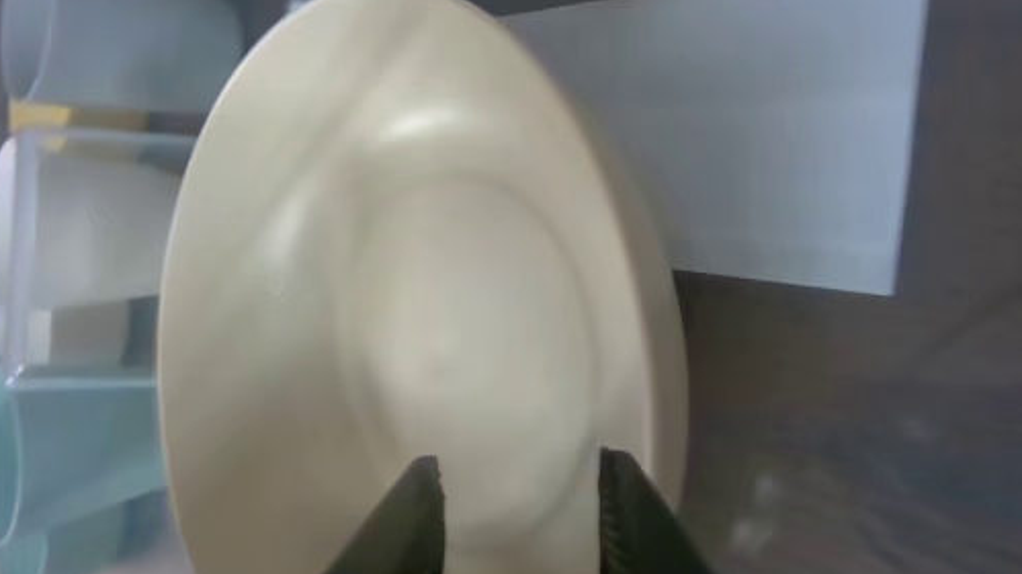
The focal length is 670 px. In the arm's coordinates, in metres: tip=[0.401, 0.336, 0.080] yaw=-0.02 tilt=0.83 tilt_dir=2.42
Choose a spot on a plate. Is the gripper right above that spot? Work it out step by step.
Plate: pixel (420, 308)
Going straight down, the gripper lands at: (734, 410)
Gap right in the image ~ -0.102 m
Gap up in the image ~ 0.022 m
Image right, in the arm's axes = (cos(yaw), sin(yaw)) = (cos(-0.02), sin(-0.02)) = (1.000, -0.020)
Image up, in the arm's axes = (-sin(yaw), cos(yaw)) = (0.020, 1.000)
Move = gap right * image right + gap up * image up = -0.102 * (1.000, -0.020) + 0.022 * (0.020, 1.000) = (-0.102, 0.024) m
Goal = tip + move = (0.401, 0.336) + (-0.102, 0.024) = (0.299, 0.360) m
Length of the move = sqrt((-0.102)**2 + 0.024**2) = 0.105 m
Lined up (within 0.02 m)? 0.105 >= 0.02, so no
